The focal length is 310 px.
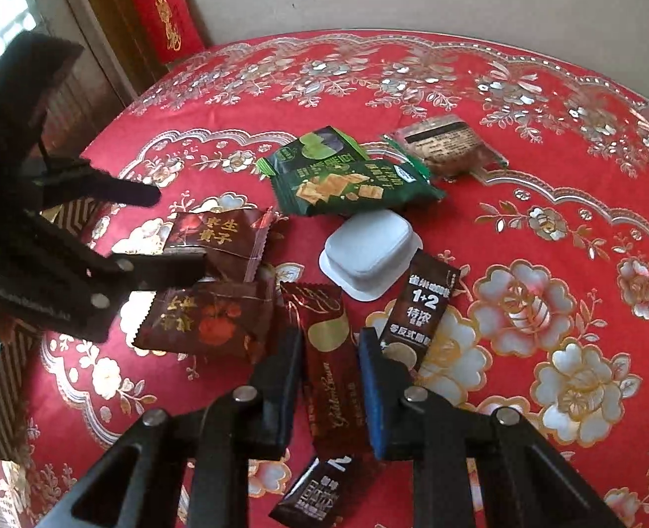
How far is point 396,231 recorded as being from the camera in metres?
0.153

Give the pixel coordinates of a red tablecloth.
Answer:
(581, 130)

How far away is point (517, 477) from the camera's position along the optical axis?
4.5 centimetres

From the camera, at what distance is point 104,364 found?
164 mm

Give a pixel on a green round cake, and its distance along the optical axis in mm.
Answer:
[321, 147], 203 mm

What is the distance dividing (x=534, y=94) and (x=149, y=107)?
1.719 ft

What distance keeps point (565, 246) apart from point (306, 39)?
45.7cm

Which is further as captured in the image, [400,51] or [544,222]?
[400,51]

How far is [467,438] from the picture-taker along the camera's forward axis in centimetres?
6.3

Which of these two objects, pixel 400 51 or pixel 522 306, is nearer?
pixel 522 306

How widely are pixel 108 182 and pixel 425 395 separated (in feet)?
0.685

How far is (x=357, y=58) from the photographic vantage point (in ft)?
1.021

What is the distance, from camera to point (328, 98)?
0.868ft

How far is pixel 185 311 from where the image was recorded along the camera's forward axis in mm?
143

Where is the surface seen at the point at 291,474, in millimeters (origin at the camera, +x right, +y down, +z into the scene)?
(-16, 97, 117)

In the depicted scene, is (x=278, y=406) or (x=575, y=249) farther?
(x=575, y=249)

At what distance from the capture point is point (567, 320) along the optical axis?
123 millimetres

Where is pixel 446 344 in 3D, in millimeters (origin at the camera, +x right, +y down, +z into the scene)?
(58, 39, 135)

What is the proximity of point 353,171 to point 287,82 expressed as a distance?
0.676 ft
